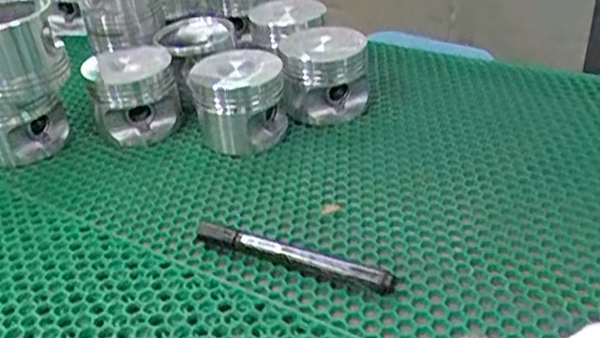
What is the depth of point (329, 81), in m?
0.56
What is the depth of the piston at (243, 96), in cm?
56.9
